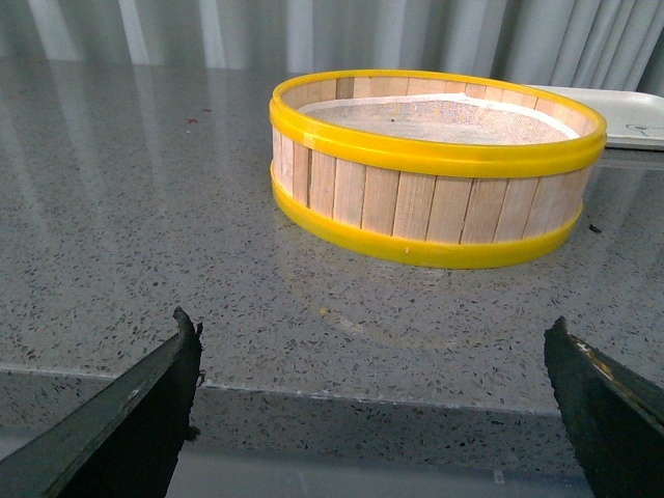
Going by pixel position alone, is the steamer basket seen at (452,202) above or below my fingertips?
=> above
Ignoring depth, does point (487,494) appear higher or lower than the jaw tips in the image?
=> lower
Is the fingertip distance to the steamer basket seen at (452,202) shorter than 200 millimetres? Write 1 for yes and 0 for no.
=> 1
